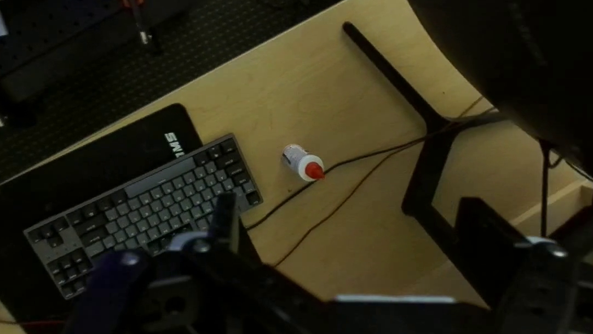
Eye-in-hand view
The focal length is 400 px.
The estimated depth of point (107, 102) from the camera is 93.3 cm.
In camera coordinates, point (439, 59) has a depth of 76.4 cm.
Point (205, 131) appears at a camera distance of 66.4 cm.
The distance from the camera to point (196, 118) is 65.5 cm.
